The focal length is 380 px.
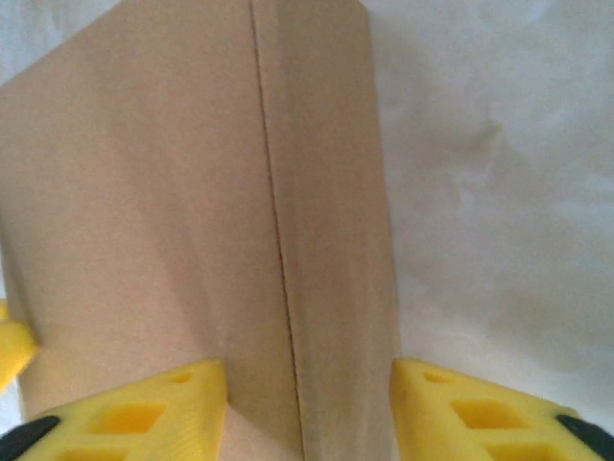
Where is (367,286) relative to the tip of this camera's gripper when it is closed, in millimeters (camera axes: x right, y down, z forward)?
(15, -22, 5)

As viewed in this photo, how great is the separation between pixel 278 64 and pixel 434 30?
55 mm

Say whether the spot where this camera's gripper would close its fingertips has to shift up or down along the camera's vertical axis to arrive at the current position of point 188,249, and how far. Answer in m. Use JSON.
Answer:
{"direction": "up", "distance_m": 0.032}

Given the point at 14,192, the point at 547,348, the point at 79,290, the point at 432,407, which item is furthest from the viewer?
the point at 14,192

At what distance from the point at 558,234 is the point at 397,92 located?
0.058 m

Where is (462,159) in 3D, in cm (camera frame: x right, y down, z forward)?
(4.2, -2.0, 10.3)

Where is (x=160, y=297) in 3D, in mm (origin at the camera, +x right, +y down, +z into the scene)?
(-39, 17, 100)

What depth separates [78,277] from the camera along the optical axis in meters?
0.124

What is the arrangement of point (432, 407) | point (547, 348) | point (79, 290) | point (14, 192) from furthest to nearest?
point (14, 192) → point (79, 290) → point (547, 348) → point (432, 407)

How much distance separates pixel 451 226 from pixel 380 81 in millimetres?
48

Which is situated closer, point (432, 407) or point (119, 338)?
point (432, 407)

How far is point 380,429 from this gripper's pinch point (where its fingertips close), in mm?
27

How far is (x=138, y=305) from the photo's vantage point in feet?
0.347

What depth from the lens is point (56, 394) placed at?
0.475ft

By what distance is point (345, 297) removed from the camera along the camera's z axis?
0.292ft

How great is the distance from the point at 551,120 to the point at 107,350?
0.463 feet

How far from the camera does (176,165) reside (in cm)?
8.9

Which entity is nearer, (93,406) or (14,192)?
(93,406)

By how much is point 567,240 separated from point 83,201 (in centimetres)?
13.6

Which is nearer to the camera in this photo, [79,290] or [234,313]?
[234,313]

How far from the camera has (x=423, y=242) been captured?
0.111m

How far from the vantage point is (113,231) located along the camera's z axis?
109 mm

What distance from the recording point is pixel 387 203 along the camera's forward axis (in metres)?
0.115

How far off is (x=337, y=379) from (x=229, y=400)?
0.092 feet

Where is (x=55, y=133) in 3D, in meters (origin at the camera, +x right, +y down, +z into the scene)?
(-0.083, -0.033, 0.123)

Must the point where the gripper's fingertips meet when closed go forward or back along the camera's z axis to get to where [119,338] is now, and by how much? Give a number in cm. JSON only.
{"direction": "forward", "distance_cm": 2.1}

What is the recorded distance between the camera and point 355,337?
0.302 feet
